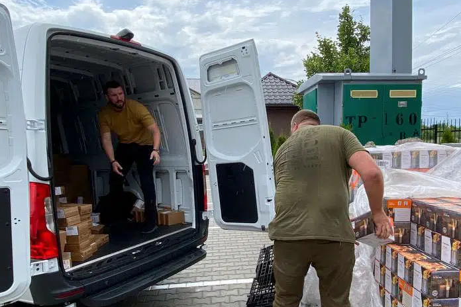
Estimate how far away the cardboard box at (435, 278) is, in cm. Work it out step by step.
Edges: (412, 278), (458, 278)
True span: about 25.9 cm
Span in the image = 458 - 412 = 46 px
Focal length: about 410 px
Depth = focal length * true span / span in the image = 410 * 25.9 / 46 = 230.8 cm
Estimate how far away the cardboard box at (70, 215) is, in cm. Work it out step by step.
Edges: (65, 203), (65, 226)
True span: about 19.4 cm
Span in the image = 226 - 203 = 23 px
Depth = focal length * true span / span in the image = 410 * 19.4 / 23 = 345.8 cm
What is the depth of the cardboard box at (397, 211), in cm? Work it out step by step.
Edges: (385, 205), (411, 205)
True span: about 17.9 cm
Span in the image = 411 - 385 = 26 px
Depth = focal length * true span / span in the image = 410 * 17.9 / 26 = 282.3 cm
